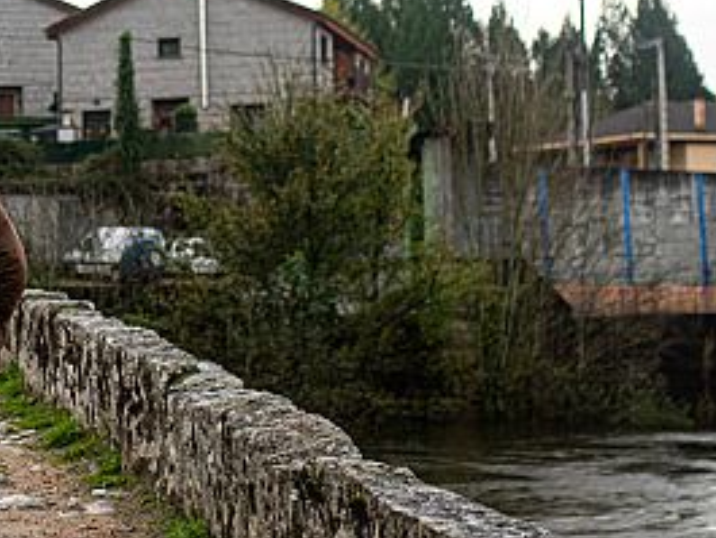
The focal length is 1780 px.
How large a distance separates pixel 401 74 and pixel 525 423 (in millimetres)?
48133

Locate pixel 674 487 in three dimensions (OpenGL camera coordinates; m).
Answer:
(3.82, -2.66, -22.56)

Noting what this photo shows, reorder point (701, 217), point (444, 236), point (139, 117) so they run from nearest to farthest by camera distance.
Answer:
1. point (444, 236)
2. point (701, 217)
3. point (139, 117)

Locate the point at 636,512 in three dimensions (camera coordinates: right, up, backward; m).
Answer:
(3.04, -2.67, -20.34)

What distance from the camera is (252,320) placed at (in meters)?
27.7

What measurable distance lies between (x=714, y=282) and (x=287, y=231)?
15649 mm

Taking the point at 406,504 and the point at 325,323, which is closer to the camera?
the point at 406,504

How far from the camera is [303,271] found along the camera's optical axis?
2784cm

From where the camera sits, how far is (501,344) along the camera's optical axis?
3013 centimetres

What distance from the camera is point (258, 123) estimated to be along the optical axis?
1125 inches

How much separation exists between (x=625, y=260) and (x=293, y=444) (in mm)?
31926

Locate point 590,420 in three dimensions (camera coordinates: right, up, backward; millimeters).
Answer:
(3854, -2525, -30767)

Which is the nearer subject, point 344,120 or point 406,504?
point 406,504

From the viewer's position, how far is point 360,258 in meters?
28.6

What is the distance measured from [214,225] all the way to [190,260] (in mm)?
1530

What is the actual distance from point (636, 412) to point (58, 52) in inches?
1181

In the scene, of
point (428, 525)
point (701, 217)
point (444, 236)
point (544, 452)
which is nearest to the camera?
point (428, 525)

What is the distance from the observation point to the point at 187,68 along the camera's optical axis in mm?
53112

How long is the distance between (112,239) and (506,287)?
7149mm

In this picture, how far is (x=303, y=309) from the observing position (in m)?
27.9

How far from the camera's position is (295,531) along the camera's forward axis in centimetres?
590

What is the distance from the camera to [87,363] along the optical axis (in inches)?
419
